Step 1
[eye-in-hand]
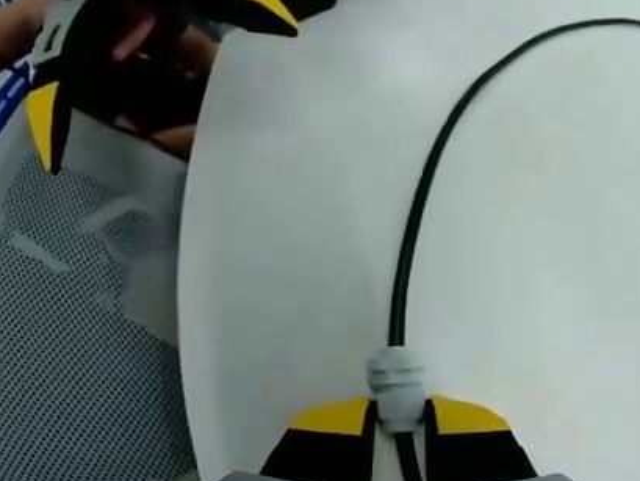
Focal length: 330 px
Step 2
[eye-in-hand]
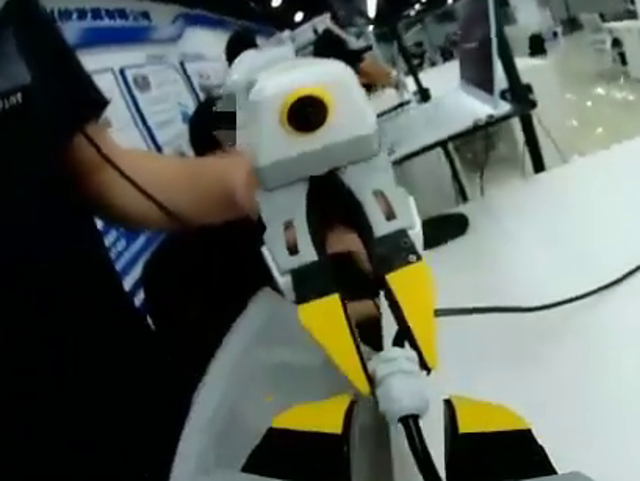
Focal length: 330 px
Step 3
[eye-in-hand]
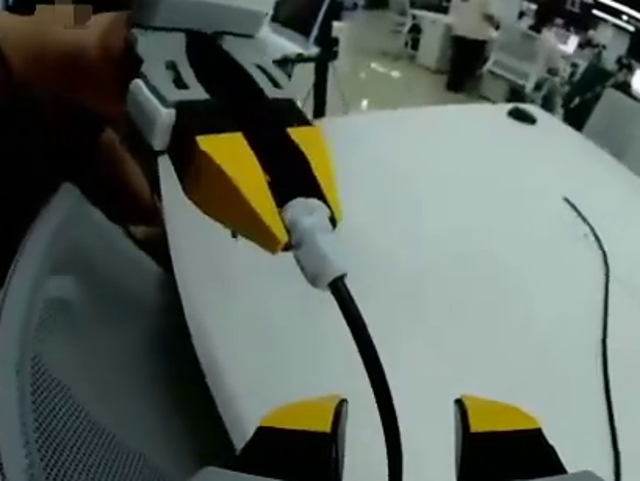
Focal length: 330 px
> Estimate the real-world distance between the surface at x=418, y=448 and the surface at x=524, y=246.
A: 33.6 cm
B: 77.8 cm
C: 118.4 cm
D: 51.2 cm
A
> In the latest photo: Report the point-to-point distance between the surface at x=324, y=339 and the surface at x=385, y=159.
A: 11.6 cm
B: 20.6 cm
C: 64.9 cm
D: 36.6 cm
D
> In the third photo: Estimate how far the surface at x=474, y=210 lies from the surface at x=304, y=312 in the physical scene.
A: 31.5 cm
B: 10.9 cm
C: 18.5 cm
A
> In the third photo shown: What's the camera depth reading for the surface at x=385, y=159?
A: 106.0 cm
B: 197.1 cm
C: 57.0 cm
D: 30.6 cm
C
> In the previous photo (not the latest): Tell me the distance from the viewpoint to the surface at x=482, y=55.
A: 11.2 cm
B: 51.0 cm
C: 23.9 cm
B
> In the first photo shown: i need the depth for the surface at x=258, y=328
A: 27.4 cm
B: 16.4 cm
B
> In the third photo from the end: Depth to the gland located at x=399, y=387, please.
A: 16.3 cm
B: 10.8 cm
B
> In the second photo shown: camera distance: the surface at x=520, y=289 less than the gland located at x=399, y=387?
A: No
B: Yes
A
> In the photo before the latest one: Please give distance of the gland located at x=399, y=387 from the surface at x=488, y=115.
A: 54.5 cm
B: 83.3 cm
A
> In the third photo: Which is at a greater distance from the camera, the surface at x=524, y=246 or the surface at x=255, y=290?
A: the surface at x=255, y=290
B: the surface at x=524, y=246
B
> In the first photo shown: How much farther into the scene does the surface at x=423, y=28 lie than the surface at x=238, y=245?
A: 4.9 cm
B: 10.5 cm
A
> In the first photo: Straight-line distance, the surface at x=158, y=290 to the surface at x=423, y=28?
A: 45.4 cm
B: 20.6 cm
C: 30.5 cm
C
